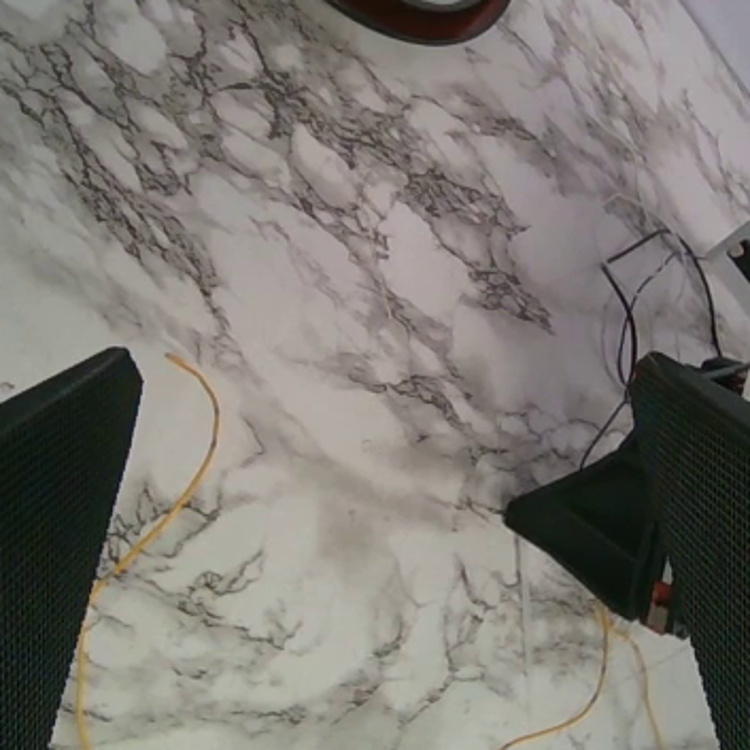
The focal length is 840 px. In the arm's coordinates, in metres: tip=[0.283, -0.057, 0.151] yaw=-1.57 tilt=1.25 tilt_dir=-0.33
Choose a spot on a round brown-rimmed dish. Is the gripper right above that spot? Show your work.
Round brown-rimmed dish: pixel (368, 3)
Going straight down, the gripper lands at: (39, 402)
Offset right in the picture ≈ 0.108 m
Offset up in the picture ≈ 0.166 m
Picture right, in the arm's axes = (cos(yaw), sin(yaw)) = (cos(-1.57), sin(-1.57)) = (0.001, -1.000)
Picture up, in the arm's axes = (-sin(yaw), cos(yaw)) = (1.000, 0.001)
Move = offset right · picture right + offset up · picture up = 0.108 · (0.001, -1.000) + 0.166 · (1.000, 0.001) = (0.166, -0.108) m
Target = tip + move = (0.283, -0.057) + (0.166, -0.108) = (0.449, -0.165) m
Distance to move = √(0.166² + (-0.108)²) = 0.198 m
Lined up (within 0.02 m)? 0.198 ≥ 0.02, so no
